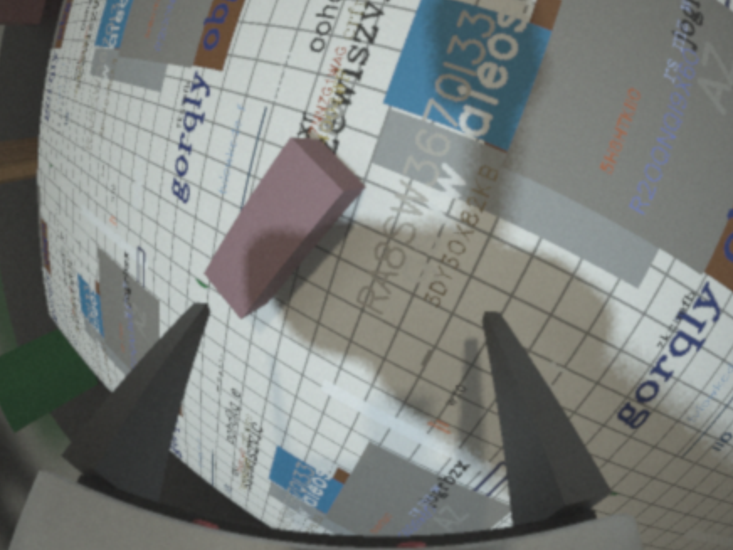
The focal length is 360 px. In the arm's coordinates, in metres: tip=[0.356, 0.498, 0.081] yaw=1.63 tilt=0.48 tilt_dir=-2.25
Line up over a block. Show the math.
Block: pixel (281, 222)
Where the gripper would land: (387, 273)
Gap right in the image ≈ -0.039 m
Gap up in the image ≈ 0.022 m
Image right, in the arm's axes = (cos(yaw), sin(yaw)) = (cos(1.63), sin(1.63)) = (-0.059, 0.998)
Image up, in the arm's axes = (-sin(yaw), cos(yaw)) = (-0.998, -0.059)
Move = gap right * image right + gap up * image up = -0.039 * (-0.059, 0.998) + 0.022 * (-0.998, -0.059) = (-0.020, -0.040) m
Goal = tip + move = (0.356, 0.498) + (-0.020, -0.040) = (0.336, 0.458) m
Length of the move = sqrt((-0.020)^2 + (-0.040)^2) = 0.045 m
Lined up already (within 0.02 m)? 0.045 >= 0.02, so no
